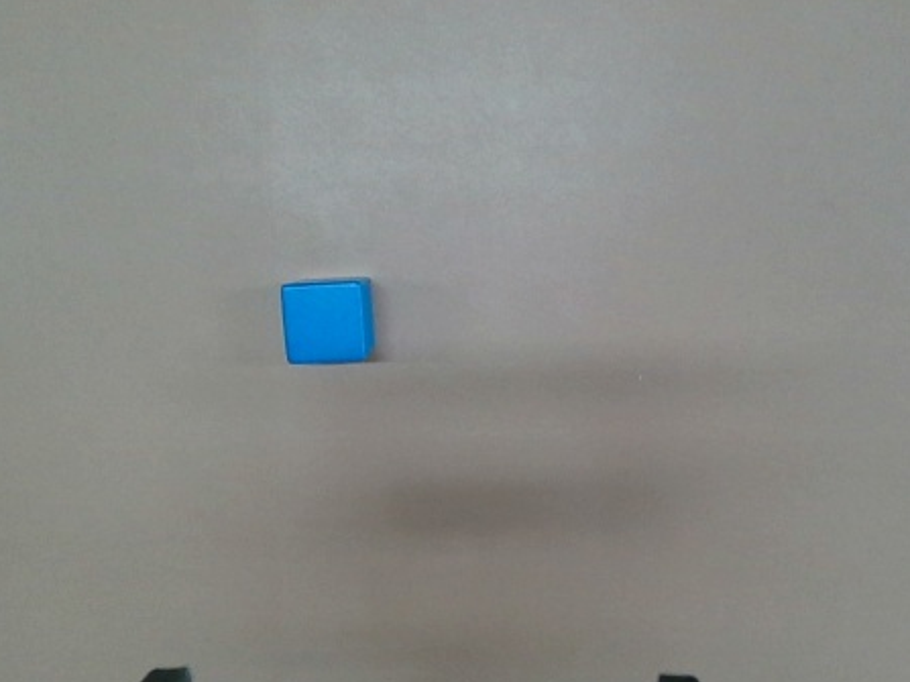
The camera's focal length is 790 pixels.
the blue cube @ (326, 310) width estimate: 0.055 m.
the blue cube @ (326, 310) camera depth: 0.485 m.
